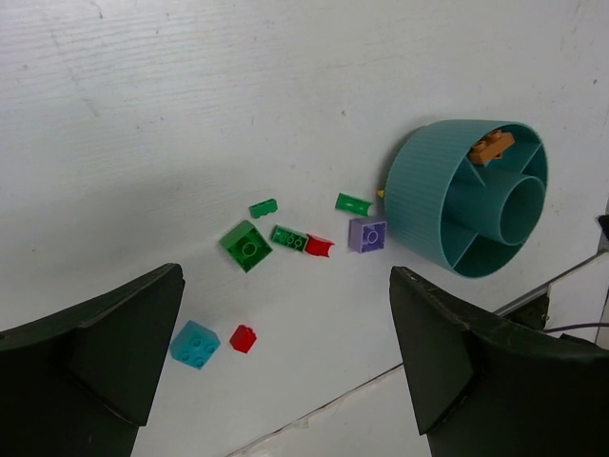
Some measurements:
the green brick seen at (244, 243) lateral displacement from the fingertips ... 4.2 cm to the left.
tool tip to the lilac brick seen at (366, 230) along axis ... 16.4 cm.
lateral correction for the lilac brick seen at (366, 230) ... Right.
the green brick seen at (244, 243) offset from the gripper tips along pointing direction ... 11.5 cm.
